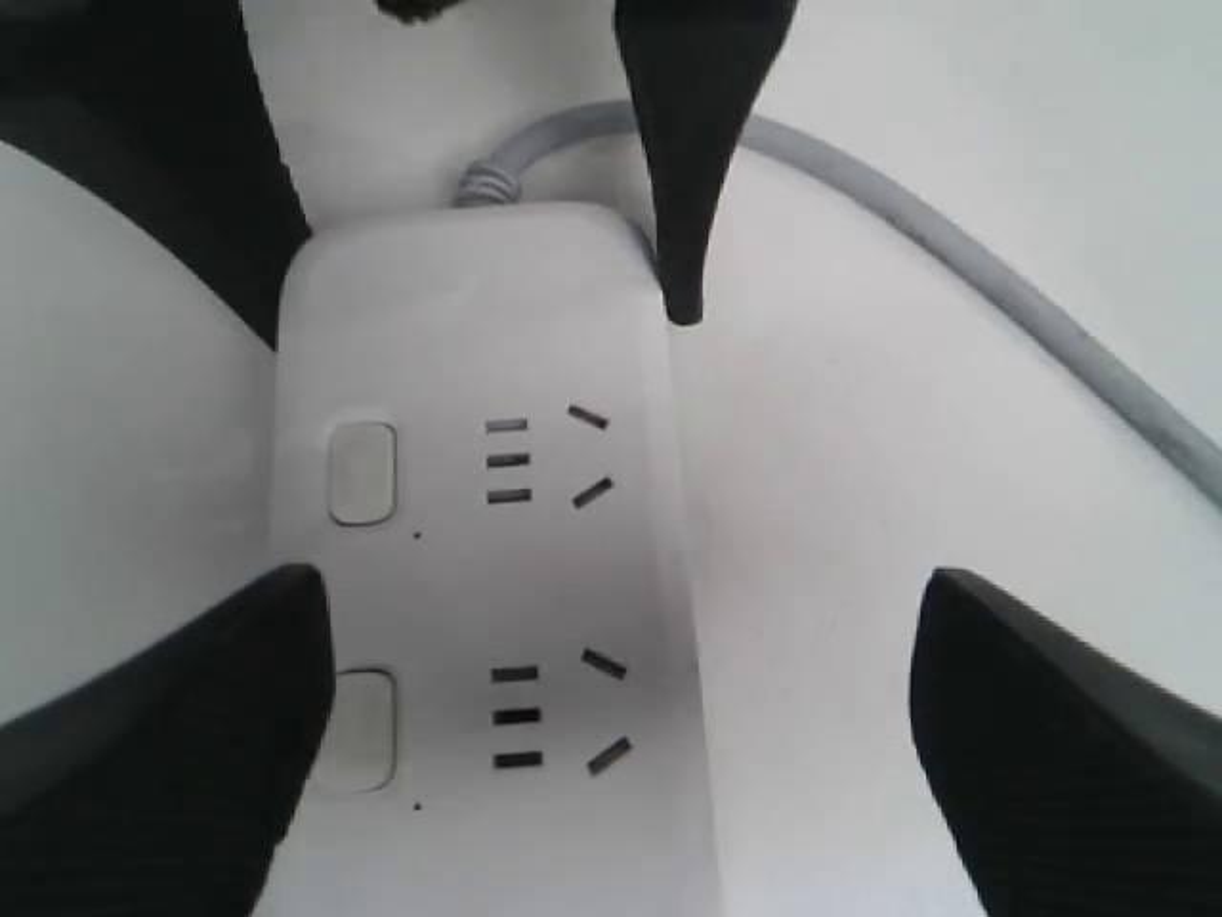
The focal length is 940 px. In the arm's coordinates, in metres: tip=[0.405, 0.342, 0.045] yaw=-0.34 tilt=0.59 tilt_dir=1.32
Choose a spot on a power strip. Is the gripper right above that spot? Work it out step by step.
Power strip: at (497, 575)
Spot straight below the gripper: (625, 673)
Offset right in the picture ~ -0.021 m
Offset up in the picture ~ 0.016 m
Picture right, in the arm's axes = (cos(yaw), sin(yaw)) = (cos(-0.34), sin(-0.34)) = (0.943, -0.333)
Picture up, in the arm's axes = (-sin(yaw), cos(yaw)) = (0.333, 0.943)
Move = offset right * picture right + offset up * picture up = -0.021 * (0.943, -0.333) + 0.016 * (0.333, 0.943) = (-0.014, 0.022) m
New position = tip + move = (0.405, 0.342) + (-0.014, 0.022) = (0.391, 0.364) m
Distance to move = sqrt((-0.014)**2 + 0.022**2) = 0.026 m
Lined up (within 0.02 m)? 0.026 >= 0.02, so no
